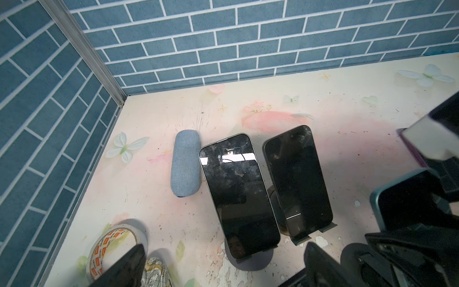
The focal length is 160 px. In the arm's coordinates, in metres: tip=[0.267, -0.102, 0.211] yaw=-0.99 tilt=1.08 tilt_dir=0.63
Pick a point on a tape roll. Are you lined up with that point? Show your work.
Tape roll: pixel (115, 232)
Spot straight below the gripper: (232, 268)
Gap right in the picture ≈ -0.217 m
Gap up in the picture ≈ 0.055 m
Picture right, in the arm's axes = (cos(yaw), sin(yaw)) = (cos(-0.99), sin(-0.99)) = (0.549, -0.836)
Picture up, in the arm's axes = (-sin(yaw), cos(yaw)) = (0.836, 0.549)
Move = gap right × picture right + gap up × picture up = -0.217 × (0.549, -0.836) + 0.055 × (0.836, 0.549) = (-0.073, 0.212) m
Goal = tip + move = (0.267, -0.102) + (-0.073, 0.212) = (0.194, 0.110) m
Distance to move = √((-0.073)² + 0.212²) = 0.224 m
Lined up (within 0.02 m)? 0.224 ≥ 0.02, so no
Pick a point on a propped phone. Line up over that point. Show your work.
Propped phone: pixel (227, 157)
Spot straight below the gripper: (232, 268)
Gap right in the picture ≈ 0.002 m
Gap up in the picture ≈ 0.105 m
Picture right, in the arm's axes = (cos(yaw), sin(yaw)) = (cos(-0.99), sin(-0.99)) = (0.549, -0.836)
Picture up, in the arm's axes = (-sin(yaw), cos(yaw)) = (0.836, 0.549)
Move = gap right × picture right + gap up × picture up = 0.002 × (0.549, -0.836) + 0.105 × (0.836, 0.549) = (0.089, 0.056) m
Goal = tip + move = (0.267, -0.102) + (0.089, 0.056) = (0.356, -0.046) m
Distance to move = √(0.089² + 0.056²) = 0.105 m
Already lined up (within 0.02 m)? 0.105 ≥ 0.02, so no
